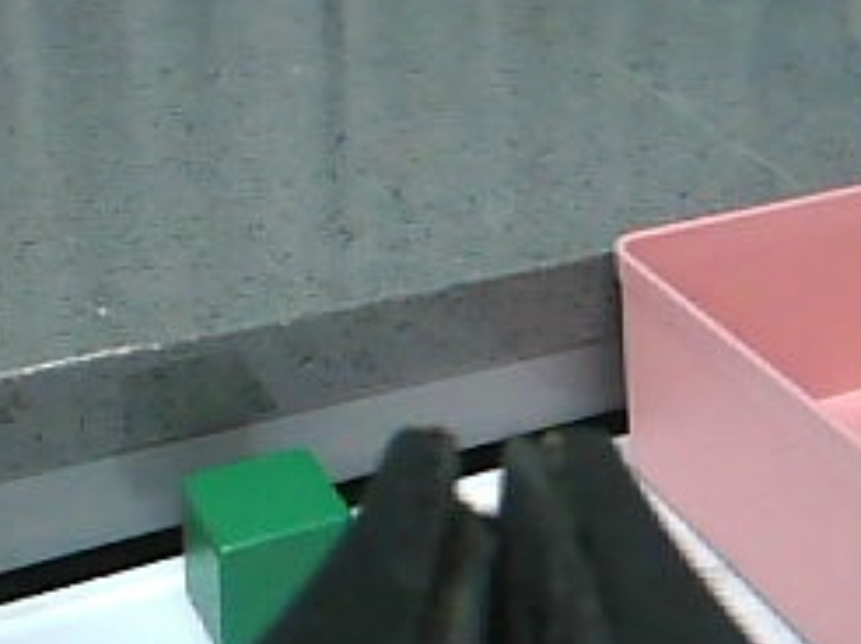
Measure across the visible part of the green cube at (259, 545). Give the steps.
Actual size ≈ 6.3 cm
Endpoints: (187, 581), (340, 505)
Size in pixels = sqrt((340 - 187)^2 + (581 - 505)^2) = 171 px
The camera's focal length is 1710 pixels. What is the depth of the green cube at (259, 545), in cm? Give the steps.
Depth = focal length * actual size / size in pixels = 1710 * 6.3 / 171 = 63.0 cm
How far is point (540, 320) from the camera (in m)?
0.68
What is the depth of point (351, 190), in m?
0.74
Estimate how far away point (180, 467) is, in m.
0.64
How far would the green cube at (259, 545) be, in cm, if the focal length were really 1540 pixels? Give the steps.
Depth = focal length * actual size / size in pixels = 1540 * 6.3 / 171 = 56.7 cm
